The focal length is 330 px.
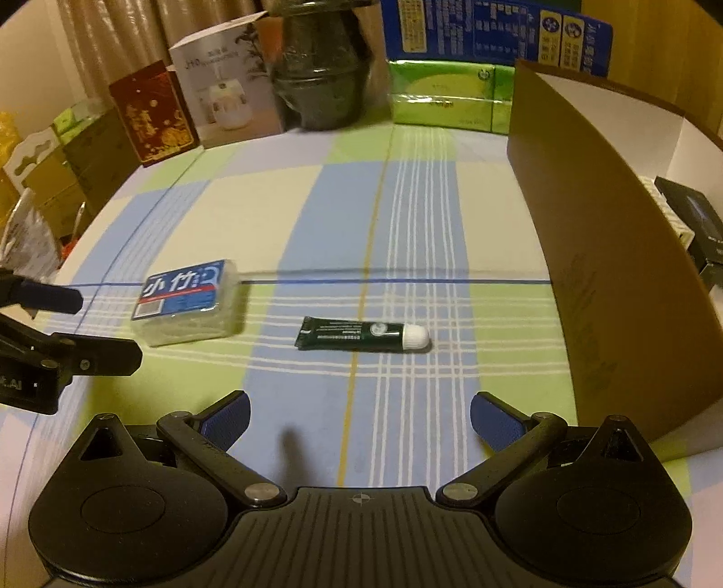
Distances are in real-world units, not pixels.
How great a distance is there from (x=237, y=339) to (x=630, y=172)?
9.67 inches

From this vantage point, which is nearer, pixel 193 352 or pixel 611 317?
pixel 611 317

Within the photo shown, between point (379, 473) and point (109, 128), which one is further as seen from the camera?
point (109, 128)

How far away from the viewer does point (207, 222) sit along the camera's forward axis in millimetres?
309

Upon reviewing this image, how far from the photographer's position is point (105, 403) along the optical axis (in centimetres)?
19.7

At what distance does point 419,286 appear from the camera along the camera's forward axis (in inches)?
9.02

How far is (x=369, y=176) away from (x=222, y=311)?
7.82 inches

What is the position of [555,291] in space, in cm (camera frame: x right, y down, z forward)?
(13.6, -1.5, 20.8)

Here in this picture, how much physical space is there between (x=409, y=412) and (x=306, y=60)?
1.275 feet

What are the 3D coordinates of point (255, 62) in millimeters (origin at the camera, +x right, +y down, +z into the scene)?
(-131, -314, 326)

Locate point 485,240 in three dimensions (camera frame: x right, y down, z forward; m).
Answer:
(0.098, -0.056, 0.249)

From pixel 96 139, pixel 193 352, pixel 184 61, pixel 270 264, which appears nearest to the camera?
pixel 193 352

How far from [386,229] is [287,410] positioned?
161mm

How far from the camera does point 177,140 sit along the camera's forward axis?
41.5 centimetres

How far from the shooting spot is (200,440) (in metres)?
0.075

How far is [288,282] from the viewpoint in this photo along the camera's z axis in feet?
0.803

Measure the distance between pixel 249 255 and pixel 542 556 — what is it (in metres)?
0.275

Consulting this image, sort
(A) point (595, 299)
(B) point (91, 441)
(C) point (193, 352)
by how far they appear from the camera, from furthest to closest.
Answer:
(C) point (193, 352) > (A) point (595, 299) > (B) point (91, 441)

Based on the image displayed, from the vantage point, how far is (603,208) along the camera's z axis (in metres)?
0.133

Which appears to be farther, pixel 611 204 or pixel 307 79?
pixel 307 79

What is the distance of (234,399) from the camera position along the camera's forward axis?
11.1 centimetres

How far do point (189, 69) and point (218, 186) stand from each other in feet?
0.616

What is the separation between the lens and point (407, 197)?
291mm
